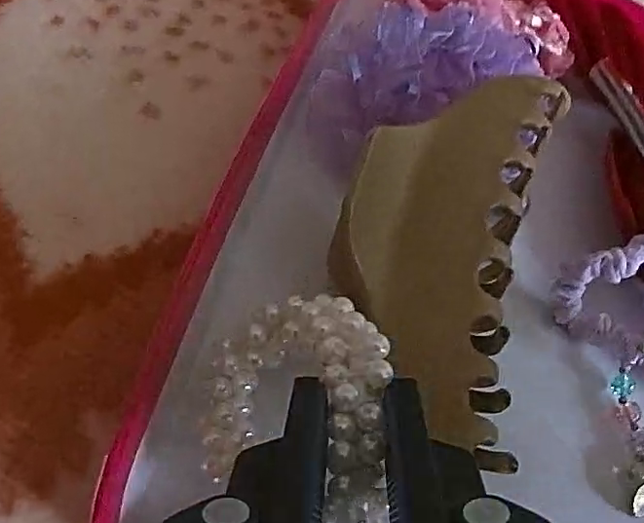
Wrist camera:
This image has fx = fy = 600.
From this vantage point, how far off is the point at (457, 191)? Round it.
Around 15 centimeters.
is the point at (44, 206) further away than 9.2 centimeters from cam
yes
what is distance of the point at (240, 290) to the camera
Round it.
16 centimeters or so.
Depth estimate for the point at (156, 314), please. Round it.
Roughly 16 centimeters from the viewpoint.
